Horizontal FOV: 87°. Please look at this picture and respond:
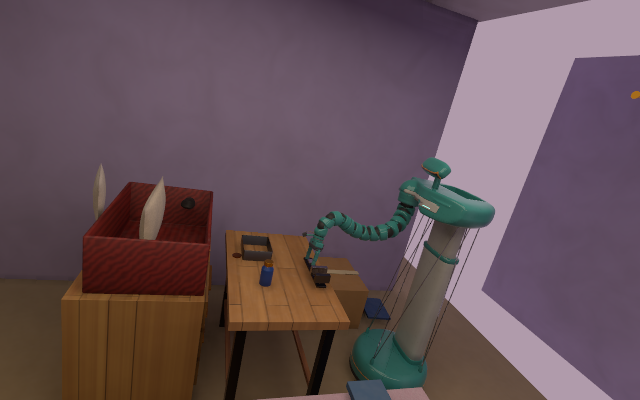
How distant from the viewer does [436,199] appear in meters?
1.96

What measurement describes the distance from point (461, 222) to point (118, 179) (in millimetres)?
2422

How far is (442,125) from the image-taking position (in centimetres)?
315.0

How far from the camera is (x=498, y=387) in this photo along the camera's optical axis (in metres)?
2.61

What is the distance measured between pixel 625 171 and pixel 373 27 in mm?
2441

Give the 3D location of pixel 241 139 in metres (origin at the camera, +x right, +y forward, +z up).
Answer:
(-0.627, 2.707, 0.483)

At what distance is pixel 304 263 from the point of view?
7.234ft

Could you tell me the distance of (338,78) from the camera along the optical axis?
2.75m

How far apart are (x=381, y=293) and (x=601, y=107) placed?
2.70 meters

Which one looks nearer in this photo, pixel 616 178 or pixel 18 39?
pixel 18 39

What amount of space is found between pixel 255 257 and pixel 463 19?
2.59 metres

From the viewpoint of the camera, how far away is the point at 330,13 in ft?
8.42

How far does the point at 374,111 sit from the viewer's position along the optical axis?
9.599 feet

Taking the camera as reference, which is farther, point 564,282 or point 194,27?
point 564,282

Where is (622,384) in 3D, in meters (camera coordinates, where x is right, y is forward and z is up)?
(2.425, 2.716, -1.479)

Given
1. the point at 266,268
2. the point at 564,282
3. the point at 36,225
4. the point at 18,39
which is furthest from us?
the point at 564,282

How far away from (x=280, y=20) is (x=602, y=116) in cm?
297.5

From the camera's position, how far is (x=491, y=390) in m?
2.56

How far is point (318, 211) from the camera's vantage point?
3.11 m

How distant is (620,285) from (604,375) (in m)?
0.77

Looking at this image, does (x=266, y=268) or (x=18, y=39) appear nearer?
(x=266, y=268)

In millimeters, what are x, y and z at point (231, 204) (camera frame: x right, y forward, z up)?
(-749, 2867, -38)

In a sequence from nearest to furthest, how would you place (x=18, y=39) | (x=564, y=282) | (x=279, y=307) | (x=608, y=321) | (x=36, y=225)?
(x=279, y=307)
(x=18, y=39)
(x=36, y=225)
(x=608, y=321)
(x=564, y=282)
